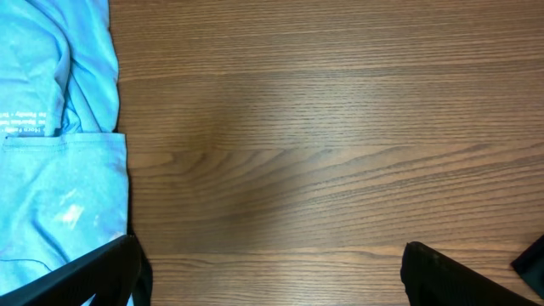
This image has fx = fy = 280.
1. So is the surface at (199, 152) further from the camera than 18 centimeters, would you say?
Yes.
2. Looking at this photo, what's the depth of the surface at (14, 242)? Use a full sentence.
The surface at (14, 242) is at a depth of 29.1 centimeters.
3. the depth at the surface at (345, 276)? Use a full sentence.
The distance between the lens and the surface at (345, 276) is 33.6 centimeters.
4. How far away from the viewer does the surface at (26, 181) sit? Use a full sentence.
The surface at (26, 181) sits 29.1 centimeters from the camera.
